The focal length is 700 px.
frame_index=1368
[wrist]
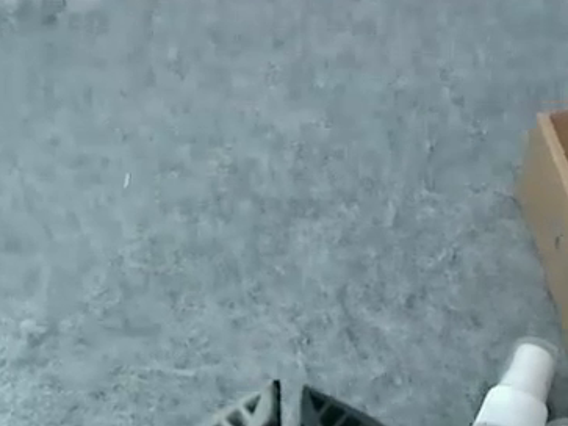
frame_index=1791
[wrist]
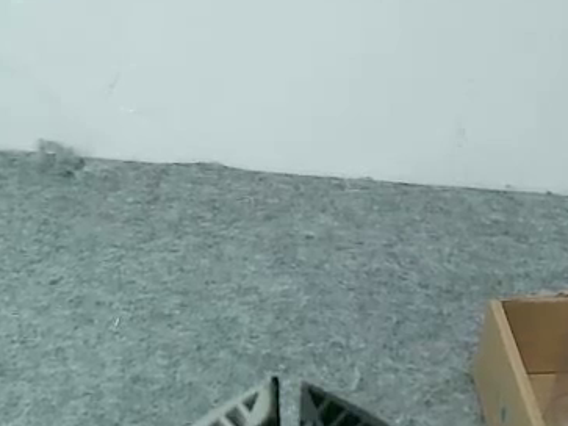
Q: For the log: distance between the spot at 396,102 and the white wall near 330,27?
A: 6.1 cm
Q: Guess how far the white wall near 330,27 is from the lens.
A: 42.3 cm
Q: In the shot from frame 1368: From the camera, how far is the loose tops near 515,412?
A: 22.1 cm
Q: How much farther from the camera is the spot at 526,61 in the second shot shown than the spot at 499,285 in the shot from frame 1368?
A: 14.5 cm
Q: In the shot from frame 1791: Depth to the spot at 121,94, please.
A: 45.9 cm
